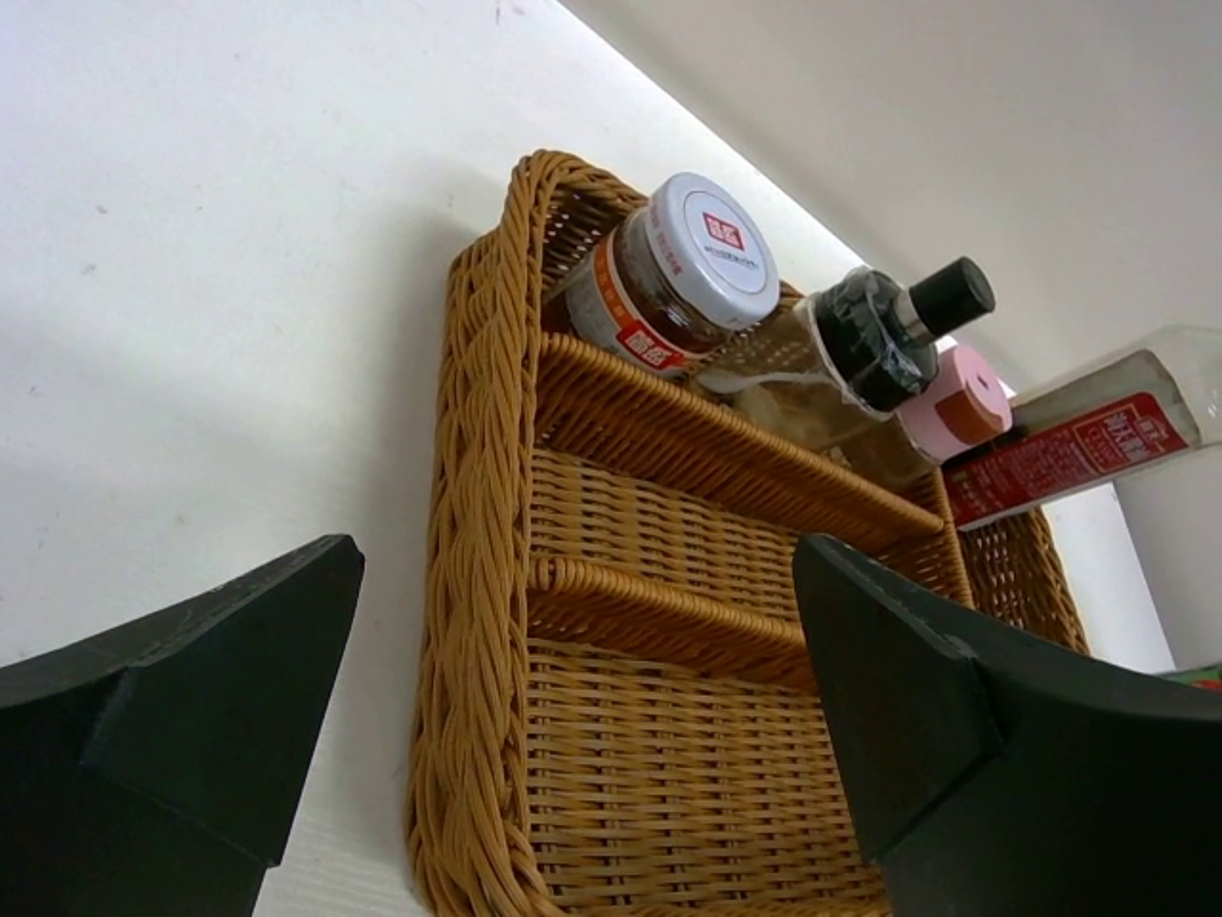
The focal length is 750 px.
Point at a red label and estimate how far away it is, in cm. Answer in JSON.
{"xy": [1127, 434], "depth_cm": 37.1}
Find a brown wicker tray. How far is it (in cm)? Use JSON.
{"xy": [621, 749], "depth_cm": 27.0}
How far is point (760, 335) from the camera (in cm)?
33.8
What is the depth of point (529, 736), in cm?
25.0
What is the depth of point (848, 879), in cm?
31.4
